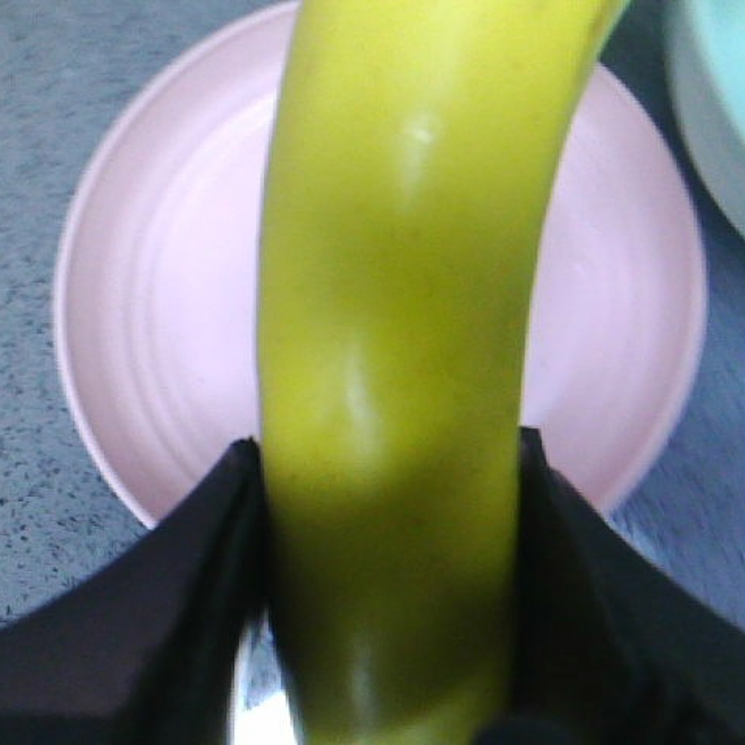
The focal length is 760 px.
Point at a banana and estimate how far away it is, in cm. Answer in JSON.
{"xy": [426, 112], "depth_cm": 9.2}
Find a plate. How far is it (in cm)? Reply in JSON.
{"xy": [157, 252], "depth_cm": 25.7}
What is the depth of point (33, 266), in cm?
26.7
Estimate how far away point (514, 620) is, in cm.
11.2
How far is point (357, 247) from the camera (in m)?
0.095
